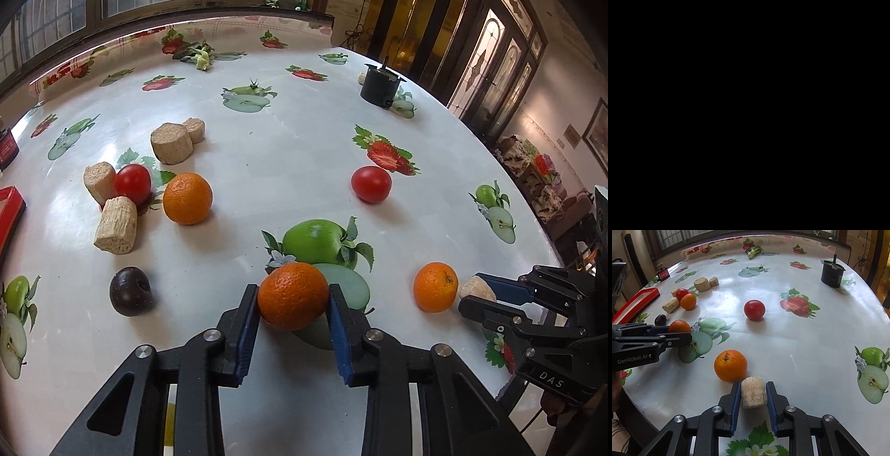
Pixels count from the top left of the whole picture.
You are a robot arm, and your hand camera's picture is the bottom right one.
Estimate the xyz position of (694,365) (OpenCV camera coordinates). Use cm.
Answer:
(-7.6, 3.0, 15.7)

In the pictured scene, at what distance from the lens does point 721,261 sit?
459 mm

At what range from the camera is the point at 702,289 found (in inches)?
10.87

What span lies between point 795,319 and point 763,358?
0.286 ft

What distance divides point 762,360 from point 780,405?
0.078 m

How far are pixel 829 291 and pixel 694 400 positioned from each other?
0.343 m

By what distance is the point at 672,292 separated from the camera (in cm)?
26.1

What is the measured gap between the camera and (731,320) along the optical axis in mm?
204

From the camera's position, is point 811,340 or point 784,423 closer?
point 784,423

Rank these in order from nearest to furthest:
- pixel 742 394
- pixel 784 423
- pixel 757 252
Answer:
1. pixel 784 423
2. pixel 742 394
3. pixel 757 252

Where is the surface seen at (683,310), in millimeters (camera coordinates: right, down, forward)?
(-144, -71, 242)

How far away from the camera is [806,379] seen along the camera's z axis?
13.2 cm

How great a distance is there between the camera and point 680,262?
0.590m

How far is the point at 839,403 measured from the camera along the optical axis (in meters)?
0.107

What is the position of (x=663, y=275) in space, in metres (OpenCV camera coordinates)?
(-0.415, -0.331, 0.444)

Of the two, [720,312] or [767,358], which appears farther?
[720,312]

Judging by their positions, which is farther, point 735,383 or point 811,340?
point 811,340

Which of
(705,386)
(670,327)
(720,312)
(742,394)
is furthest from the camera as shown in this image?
(720,312)

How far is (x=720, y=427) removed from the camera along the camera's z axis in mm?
61

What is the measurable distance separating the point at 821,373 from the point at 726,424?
122 mm

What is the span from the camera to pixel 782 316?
0.648 feet

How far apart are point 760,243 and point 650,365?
714 millimetres

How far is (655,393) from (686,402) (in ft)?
0.192
